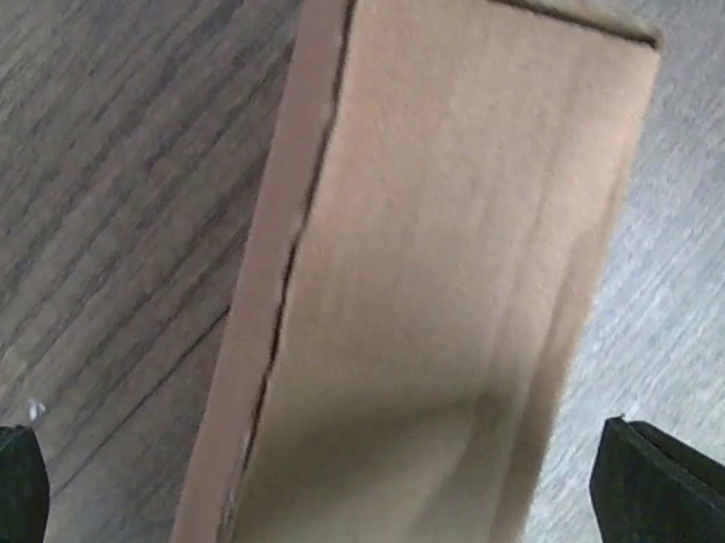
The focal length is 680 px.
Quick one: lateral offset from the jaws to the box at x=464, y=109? Should be 2.2 centimeters right.
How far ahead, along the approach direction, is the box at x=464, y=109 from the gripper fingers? Around 2.7 centimeters to go.
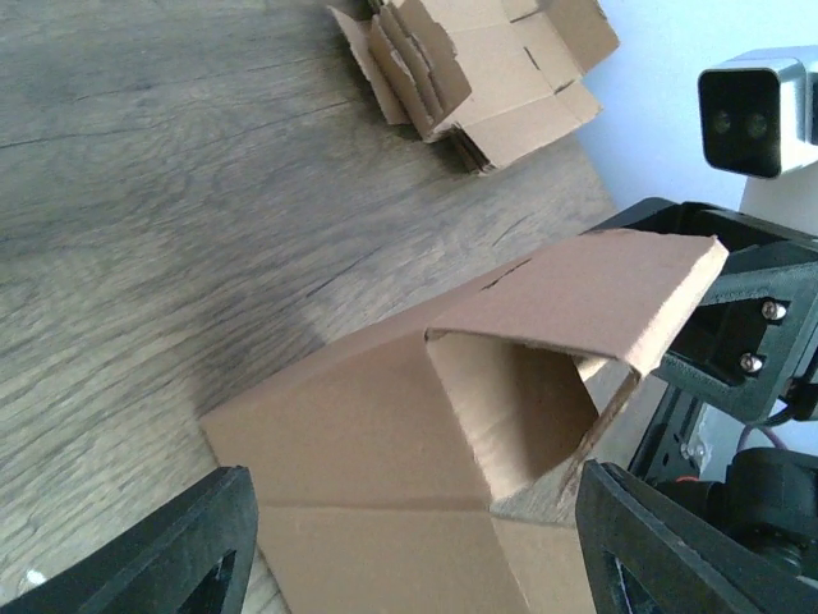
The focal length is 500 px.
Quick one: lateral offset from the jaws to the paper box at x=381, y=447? Should be 1.2 centimeters left.
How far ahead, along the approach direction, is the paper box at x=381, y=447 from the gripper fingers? Around 6.3 centimeters to go.
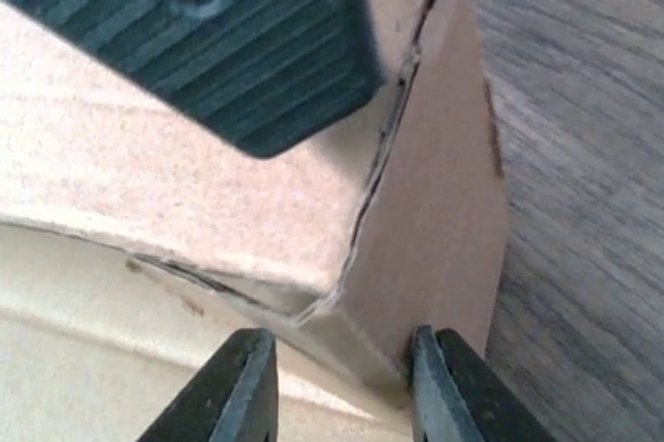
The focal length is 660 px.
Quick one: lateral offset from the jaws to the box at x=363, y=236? Should be 0.2 centimeters right.
